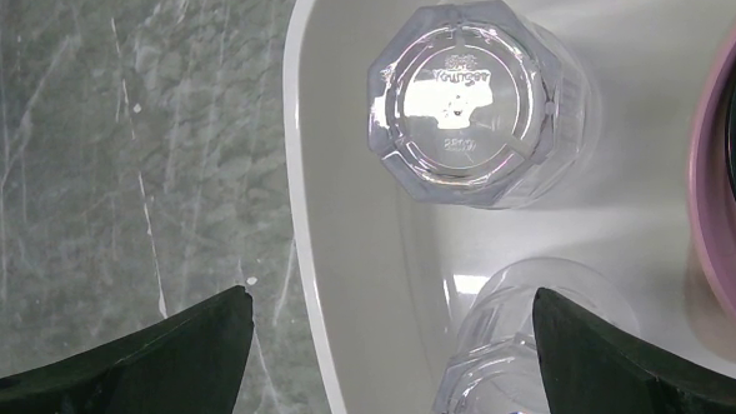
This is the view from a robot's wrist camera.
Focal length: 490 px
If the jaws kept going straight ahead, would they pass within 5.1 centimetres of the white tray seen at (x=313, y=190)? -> Yes
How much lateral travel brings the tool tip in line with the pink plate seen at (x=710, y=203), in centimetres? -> Estimate: 11.7 centimetres right.
